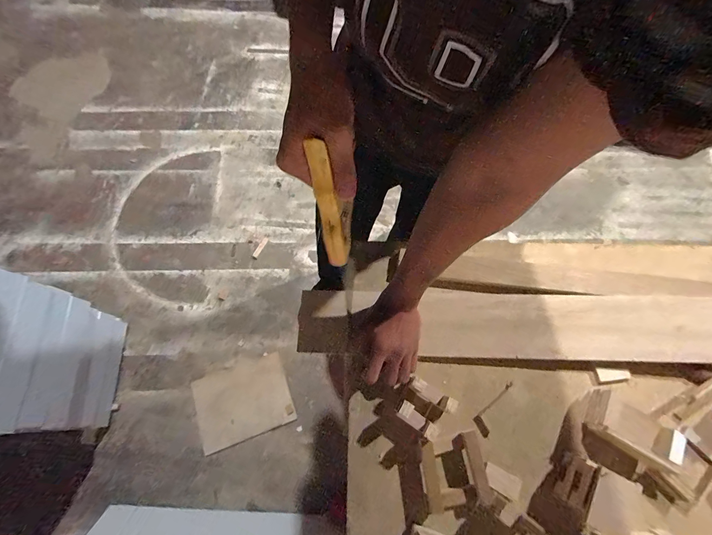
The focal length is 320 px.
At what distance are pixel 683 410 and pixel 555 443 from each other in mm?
199

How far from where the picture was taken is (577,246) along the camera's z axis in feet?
1.903

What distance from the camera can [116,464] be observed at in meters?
1.096

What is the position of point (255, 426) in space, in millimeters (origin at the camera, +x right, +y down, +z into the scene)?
(-353, 558, 1132)

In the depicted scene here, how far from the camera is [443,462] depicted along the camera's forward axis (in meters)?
0.452

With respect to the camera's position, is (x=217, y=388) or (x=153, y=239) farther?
(x=153, y=239)

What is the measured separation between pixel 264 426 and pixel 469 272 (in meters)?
0.948

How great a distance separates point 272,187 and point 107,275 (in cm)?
76.5

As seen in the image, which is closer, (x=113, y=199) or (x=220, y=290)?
(x=220, y=290)

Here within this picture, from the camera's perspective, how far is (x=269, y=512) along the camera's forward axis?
39.90 inches

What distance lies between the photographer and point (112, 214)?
141.4 cm

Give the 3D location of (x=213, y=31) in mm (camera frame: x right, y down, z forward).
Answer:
(-767, -1268, 1733)

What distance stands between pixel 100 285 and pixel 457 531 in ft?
4.853

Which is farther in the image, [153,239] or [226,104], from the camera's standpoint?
[226,104]

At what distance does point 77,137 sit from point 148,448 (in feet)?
4.638

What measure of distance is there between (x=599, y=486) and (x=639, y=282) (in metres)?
0.332

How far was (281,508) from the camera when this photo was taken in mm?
1015

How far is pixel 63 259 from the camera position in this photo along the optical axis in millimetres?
1310

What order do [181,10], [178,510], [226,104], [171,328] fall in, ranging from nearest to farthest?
[178,510]
[171,328]
[226,104]
[181,10]

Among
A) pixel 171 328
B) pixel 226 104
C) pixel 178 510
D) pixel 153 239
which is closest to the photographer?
pixel 178 510

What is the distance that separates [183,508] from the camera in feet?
3.401

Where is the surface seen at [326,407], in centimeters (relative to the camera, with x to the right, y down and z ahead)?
(-10.5, 50.0, 115.1)

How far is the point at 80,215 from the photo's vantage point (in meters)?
1.412
